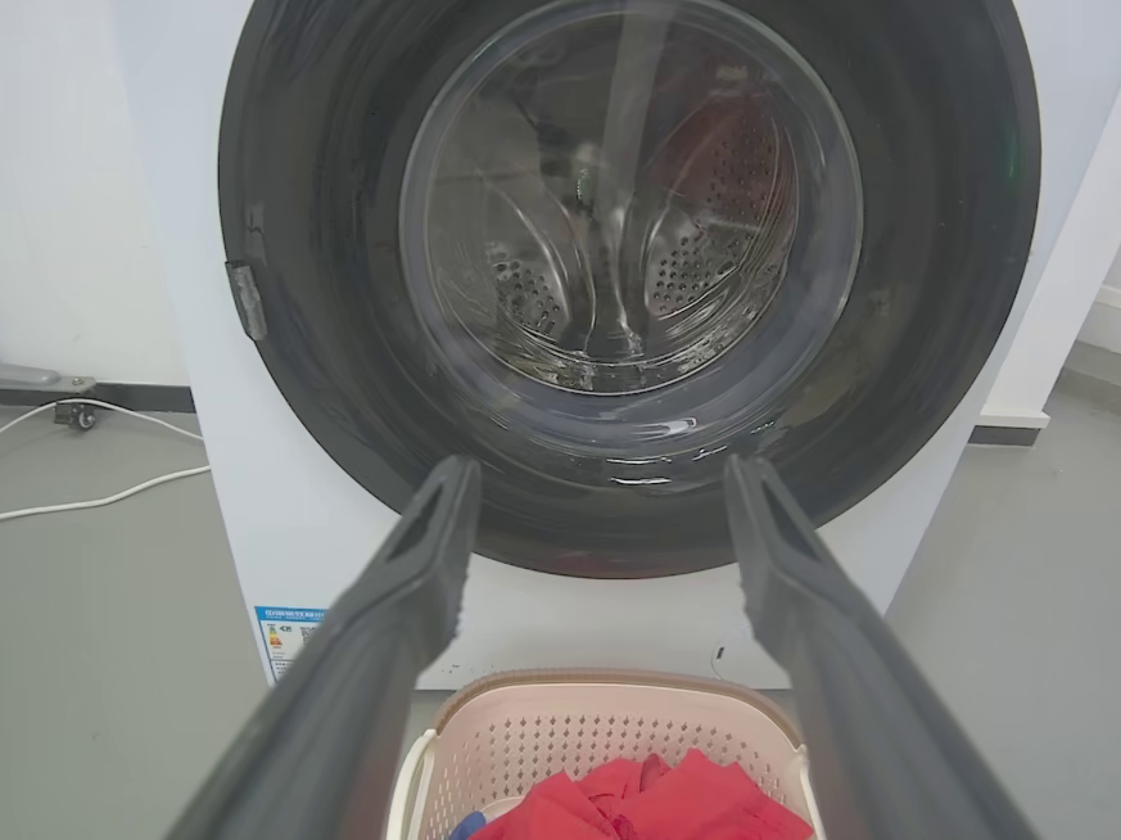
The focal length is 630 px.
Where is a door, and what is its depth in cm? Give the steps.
Pixel: (334, 314)
Edges: (233, 285), (1016, 285)
Size in the image = 1016 - 233 = 783 px
True size: about 48.5 cm
Depth = focal length * true size / size in the image = 630 * 48.5 / 783 = 39.0 cm
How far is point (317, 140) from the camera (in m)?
0.352
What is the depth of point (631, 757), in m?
0.560
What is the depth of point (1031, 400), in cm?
123.4
